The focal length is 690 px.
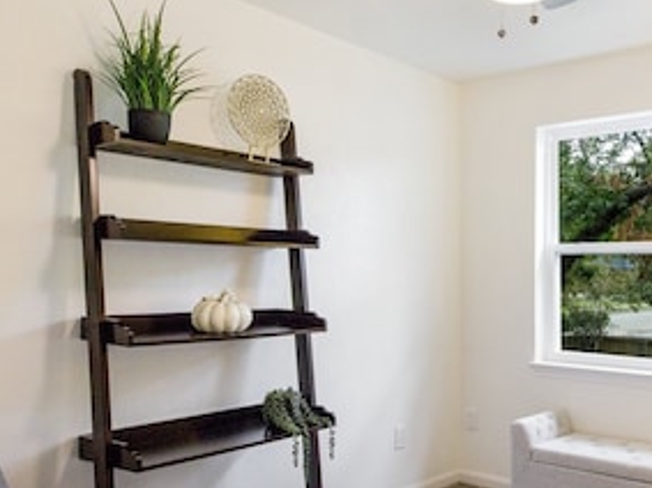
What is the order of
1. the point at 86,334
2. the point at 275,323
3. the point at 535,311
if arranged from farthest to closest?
the point at 535,311, the point at 275,323, the point at 86,334

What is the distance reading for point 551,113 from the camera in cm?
364

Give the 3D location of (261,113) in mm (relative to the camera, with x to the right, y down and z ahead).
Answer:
(-230, -509, 2886)

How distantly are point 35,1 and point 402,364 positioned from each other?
2.28m

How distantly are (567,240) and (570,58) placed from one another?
0.97 m

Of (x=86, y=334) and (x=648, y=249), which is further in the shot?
(x=648, y=249)

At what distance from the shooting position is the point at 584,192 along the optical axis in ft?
11.8

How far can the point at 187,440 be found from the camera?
2631mm

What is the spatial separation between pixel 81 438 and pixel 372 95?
6.79 ft

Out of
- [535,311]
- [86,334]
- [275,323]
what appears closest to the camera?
[86,334]

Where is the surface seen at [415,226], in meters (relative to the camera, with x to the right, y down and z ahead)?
(0.51, -0.10, 3.84)

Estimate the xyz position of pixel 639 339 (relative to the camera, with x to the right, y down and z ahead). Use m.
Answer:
(1.62, 0.49, 3.34)

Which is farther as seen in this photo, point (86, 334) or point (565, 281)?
point (565, 281)

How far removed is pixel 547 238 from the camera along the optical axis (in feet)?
12.3

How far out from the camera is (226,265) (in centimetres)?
304

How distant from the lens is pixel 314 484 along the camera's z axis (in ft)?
9.70

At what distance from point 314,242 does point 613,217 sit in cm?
162

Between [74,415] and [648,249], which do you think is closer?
[74,415]

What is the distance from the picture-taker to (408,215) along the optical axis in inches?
150

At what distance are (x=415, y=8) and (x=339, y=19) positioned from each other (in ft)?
1.27

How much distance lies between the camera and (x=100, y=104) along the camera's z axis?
8.94 ft

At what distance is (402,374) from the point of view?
12.3 feet

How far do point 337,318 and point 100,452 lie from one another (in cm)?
132
